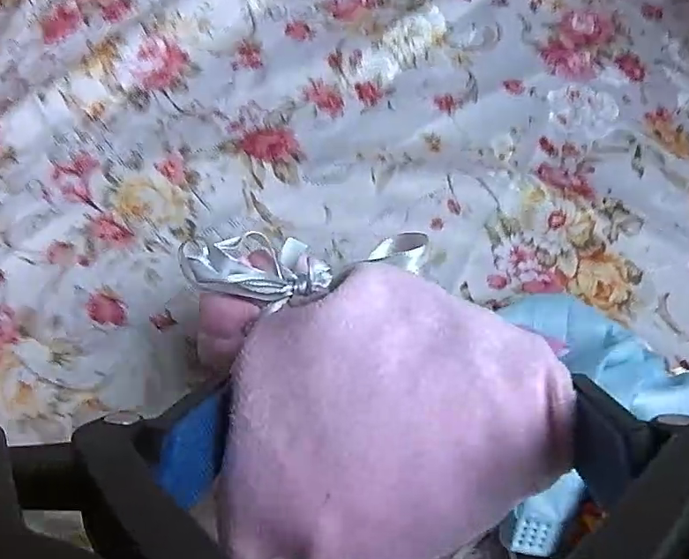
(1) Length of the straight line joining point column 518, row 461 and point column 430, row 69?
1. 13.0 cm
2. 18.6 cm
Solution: 2.
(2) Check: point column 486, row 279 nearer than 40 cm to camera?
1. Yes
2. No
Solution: 1.
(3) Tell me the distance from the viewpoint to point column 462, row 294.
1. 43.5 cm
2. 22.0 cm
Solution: 2.
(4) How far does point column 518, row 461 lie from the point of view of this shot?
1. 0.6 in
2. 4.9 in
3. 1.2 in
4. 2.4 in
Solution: 2.
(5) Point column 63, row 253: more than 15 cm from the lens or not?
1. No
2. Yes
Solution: 2.
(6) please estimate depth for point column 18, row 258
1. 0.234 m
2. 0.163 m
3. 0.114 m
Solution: 1.
